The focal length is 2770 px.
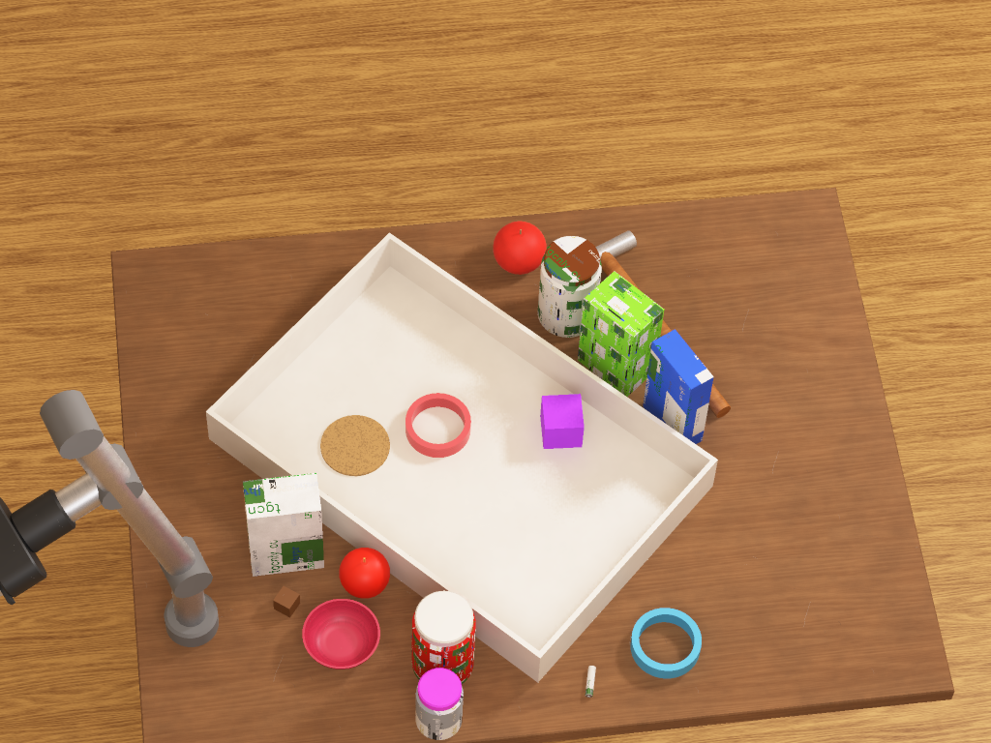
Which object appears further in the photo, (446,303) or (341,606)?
(446,303)

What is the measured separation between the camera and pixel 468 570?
12.640ft

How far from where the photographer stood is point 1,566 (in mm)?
3366

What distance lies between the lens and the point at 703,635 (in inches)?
150.13

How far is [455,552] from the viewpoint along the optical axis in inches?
152.23

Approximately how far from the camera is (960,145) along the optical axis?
16.974ft

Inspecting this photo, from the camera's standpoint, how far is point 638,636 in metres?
3.78

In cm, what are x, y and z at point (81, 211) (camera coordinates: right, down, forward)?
(-75.2, -29.1, 503.7)

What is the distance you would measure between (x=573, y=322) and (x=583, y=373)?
10.7 centimetres

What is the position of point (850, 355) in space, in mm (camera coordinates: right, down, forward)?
(520, -23, 4062)

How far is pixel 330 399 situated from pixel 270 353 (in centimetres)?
11.5

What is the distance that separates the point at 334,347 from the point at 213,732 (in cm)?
62.9

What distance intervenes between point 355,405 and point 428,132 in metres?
1.27

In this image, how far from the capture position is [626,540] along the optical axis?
388.5 centimetres

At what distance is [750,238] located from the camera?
4.17m

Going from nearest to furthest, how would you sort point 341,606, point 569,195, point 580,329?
point 341,606 < point 580,329 < point 569,195

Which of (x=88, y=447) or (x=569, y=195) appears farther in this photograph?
(x=569, y=195)
